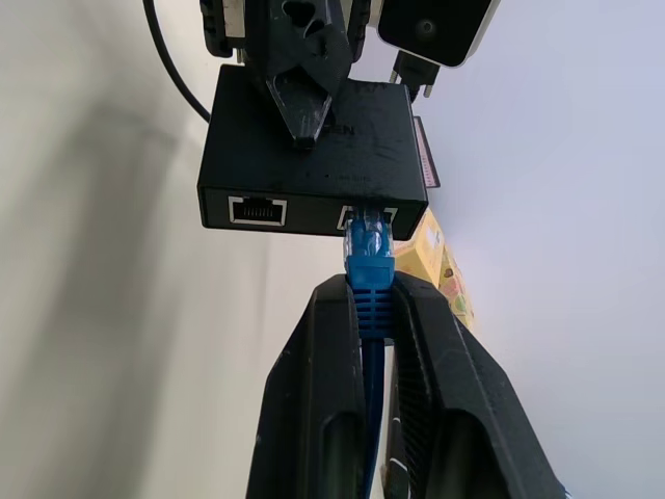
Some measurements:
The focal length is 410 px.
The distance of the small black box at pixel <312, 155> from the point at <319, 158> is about 2 mm.
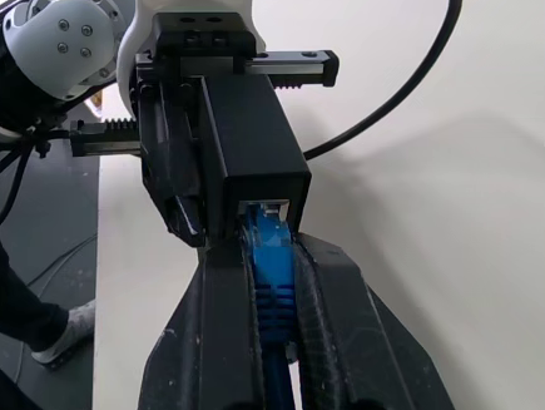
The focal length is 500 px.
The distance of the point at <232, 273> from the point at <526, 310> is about 174 mm.
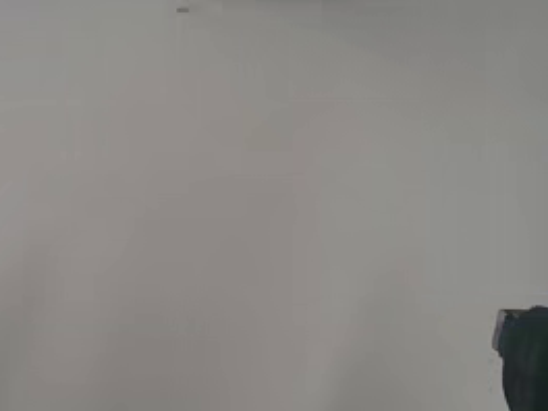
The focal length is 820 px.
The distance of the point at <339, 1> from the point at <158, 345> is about 120 mm.
